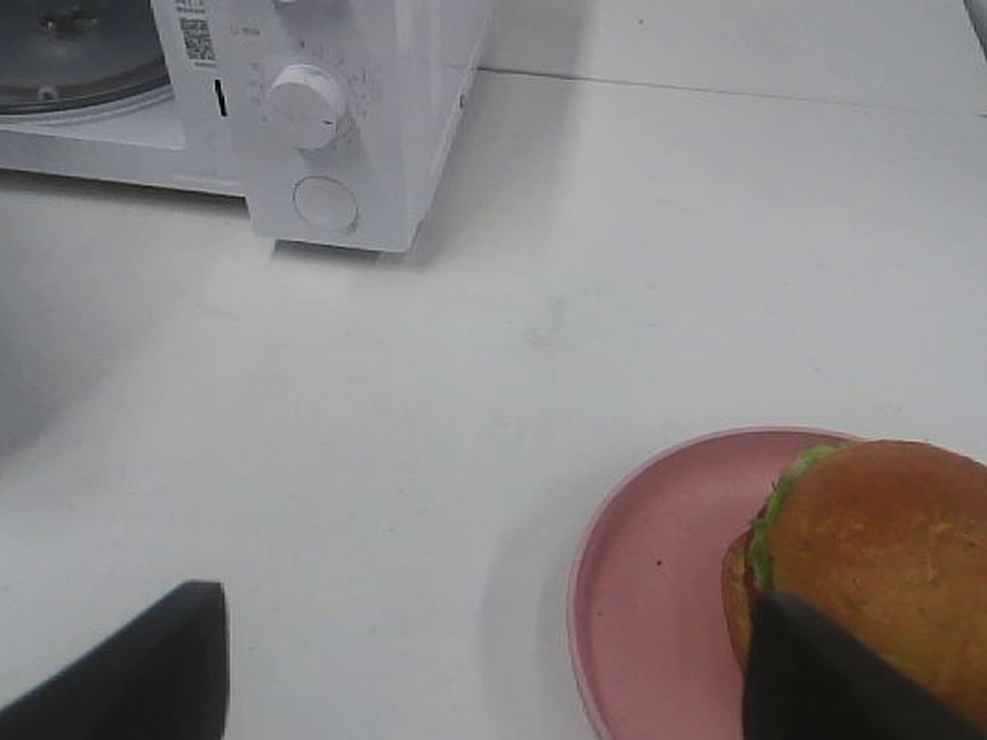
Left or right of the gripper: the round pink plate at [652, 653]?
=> The round pink plate at [652, 653]? right.
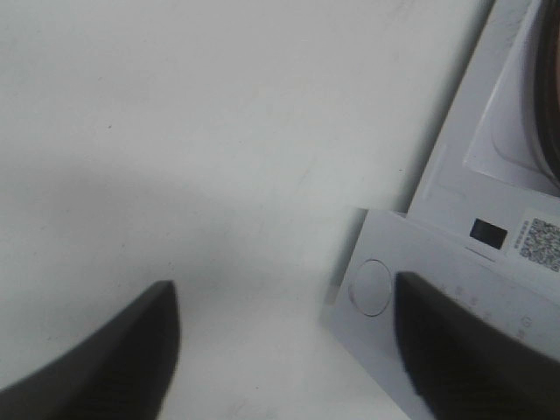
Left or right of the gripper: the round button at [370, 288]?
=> The round button at [370, 288]? right.
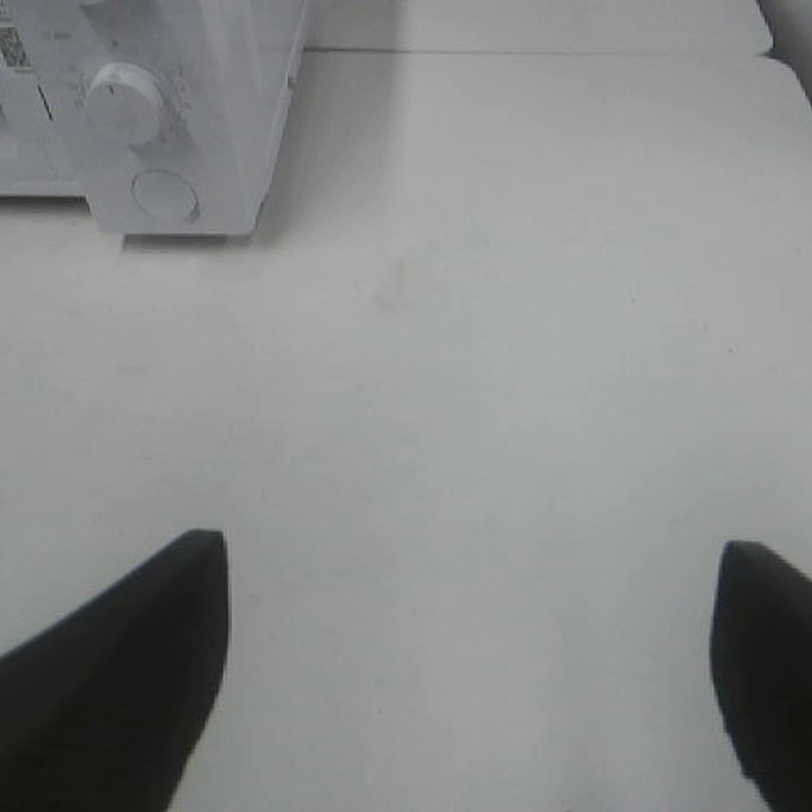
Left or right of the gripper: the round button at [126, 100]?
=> The round button at [126, 100]? left.
